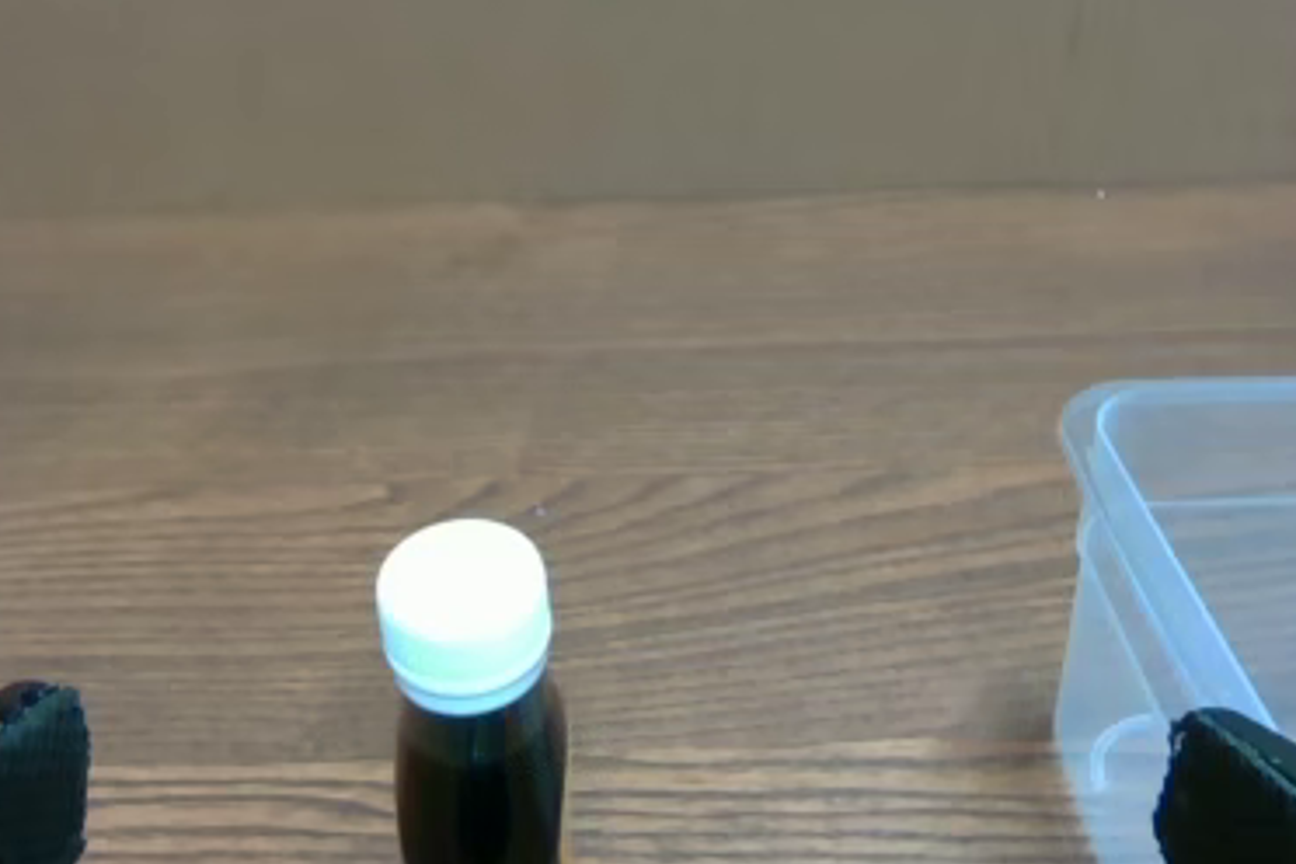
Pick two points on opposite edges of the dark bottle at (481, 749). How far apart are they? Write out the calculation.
Physical size ~ 2.9 cm
Edges: (399, 757), (566, 741)
Size in pixels = sqrt((566 - 399)**2 + (757 - 741)**2) = 168 px
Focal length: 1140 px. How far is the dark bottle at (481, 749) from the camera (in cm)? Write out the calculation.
Depth = focal length * physical size / size in pixels = 1140 * 2.9 / 168 = 19.7 cm
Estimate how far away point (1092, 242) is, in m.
0.557
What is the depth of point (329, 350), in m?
0.489
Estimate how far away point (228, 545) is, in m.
0.376
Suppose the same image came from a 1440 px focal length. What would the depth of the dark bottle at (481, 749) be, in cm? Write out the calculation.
Depth = focal length * physical size / size in pixels = 1440 * 2.9 / 168 = 24.9 cm
